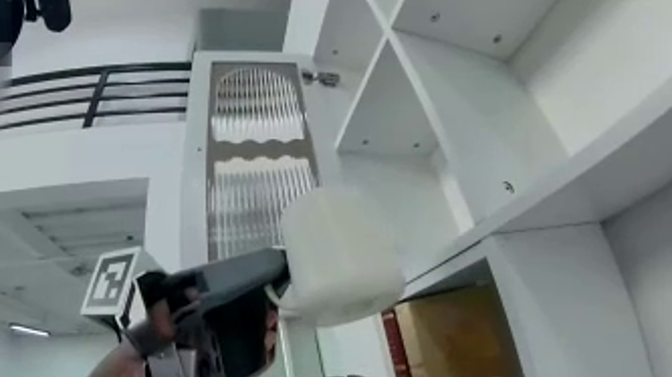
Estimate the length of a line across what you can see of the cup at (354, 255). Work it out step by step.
Actual size: about 8.6 cm
Opposite edges: (286, 254), (397, 256)
Size in the image = sqrt((397 - 286)^2 + (256 - 254)^2) = 111 px
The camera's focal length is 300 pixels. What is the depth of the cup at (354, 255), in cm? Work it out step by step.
Distance = focal length * actual size / size in the image = 300 * 8.6 / 111 = 23.2 cm
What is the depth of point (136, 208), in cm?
225.2
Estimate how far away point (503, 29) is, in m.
0.398
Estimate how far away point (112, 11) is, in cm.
250.4
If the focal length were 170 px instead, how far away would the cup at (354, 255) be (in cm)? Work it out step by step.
Distance = focal length * actual size / size in the image = 170 * 8.6 / 111 = 13.2 cm
